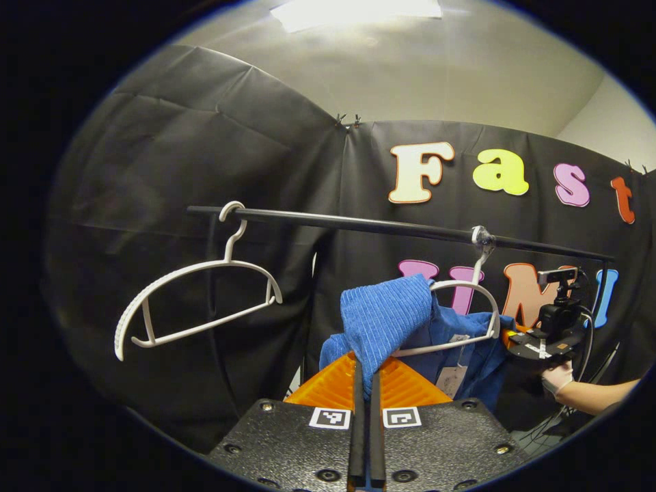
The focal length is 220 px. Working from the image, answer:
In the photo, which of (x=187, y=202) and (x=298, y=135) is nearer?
(x=187, y=202)

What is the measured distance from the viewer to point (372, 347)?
0.385 ft

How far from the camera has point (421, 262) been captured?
28.23 inches

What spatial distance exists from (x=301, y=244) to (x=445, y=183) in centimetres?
62.0

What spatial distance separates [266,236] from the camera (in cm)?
72.2

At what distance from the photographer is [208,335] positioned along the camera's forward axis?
0.279 m

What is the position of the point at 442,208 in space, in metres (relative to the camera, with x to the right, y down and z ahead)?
(0.409, -0.161, 0.702)

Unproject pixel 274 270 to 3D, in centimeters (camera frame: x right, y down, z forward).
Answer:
(-19.4, 9.6, 76.3)

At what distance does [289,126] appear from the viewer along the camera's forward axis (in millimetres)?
698

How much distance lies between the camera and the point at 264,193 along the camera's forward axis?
0.667 meters

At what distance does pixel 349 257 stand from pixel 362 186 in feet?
1.143

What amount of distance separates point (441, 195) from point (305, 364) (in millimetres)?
1066

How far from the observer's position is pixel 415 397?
0.072 meters

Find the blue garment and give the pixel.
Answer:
(385,320)

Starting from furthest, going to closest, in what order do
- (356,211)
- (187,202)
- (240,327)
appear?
1. (356,211)
2. (240,327)
3. (187,202)

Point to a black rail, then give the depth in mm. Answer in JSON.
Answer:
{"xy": [408, 229], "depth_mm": 253}

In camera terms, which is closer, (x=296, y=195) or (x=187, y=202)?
(x=187, y=202)

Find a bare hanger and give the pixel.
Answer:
(197,301)

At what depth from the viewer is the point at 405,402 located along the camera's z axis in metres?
0.070

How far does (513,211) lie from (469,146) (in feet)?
1.171
